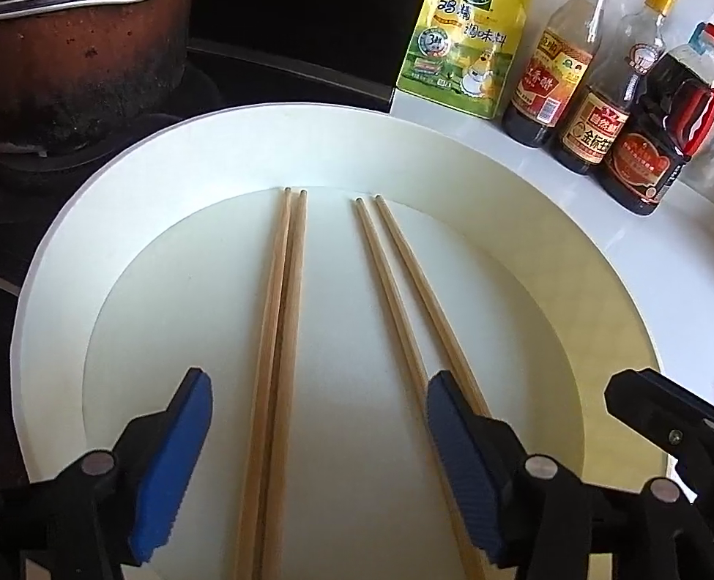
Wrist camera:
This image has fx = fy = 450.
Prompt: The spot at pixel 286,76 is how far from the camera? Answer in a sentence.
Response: It's about 44.3 cm away.

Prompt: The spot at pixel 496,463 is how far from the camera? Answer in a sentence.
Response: It's about 8.1 cm away.

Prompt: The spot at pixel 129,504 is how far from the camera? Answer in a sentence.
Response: It's about 6.5 cm away.

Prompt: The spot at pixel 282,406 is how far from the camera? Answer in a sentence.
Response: It's about 18.6 cm away.

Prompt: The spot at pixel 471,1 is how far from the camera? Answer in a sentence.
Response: It's about 43.0 cm away.

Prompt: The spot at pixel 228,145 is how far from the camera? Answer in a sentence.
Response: It's about 23.3 cm away.

